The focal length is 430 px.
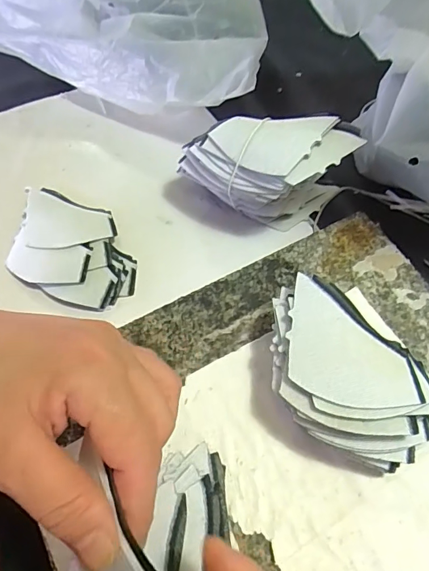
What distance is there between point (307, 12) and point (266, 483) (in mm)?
527

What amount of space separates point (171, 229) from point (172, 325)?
0.361ft

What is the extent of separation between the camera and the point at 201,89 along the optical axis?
375mm

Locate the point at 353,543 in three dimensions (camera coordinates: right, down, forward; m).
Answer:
(0.078, 0.144, 0.236)

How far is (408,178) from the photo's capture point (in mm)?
310

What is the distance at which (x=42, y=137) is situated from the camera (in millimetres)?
435

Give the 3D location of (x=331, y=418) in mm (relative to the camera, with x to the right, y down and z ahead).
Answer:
(63, 71, 226)

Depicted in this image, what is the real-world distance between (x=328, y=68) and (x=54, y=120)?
1.054 feet

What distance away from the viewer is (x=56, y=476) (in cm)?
16.3

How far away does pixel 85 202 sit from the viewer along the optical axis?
38.7cm

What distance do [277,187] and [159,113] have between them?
173mm

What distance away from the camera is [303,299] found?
25.3 cm

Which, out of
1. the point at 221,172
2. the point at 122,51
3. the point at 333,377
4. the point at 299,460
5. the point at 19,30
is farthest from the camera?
the point at 19,30

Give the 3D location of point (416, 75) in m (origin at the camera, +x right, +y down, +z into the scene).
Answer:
(0.140, -0.146, 0.289)

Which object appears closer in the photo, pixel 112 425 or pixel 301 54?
pixel 112 425

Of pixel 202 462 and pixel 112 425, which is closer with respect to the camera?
pixel 112 425

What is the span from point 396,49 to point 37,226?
31.7 cm

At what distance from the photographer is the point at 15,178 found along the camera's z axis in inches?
16.46

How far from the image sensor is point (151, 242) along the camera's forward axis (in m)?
0.369

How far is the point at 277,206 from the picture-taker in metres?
0.354

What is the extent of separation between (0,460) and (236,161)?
0.802ft

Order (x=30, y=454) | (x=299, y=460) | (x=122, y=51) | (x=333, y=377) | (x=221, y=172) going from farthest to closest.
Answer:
(x=122, y=51)
(x=221, y=172)
(x=299, y=460)
(x=333, y=377)
(x=30, y=454)
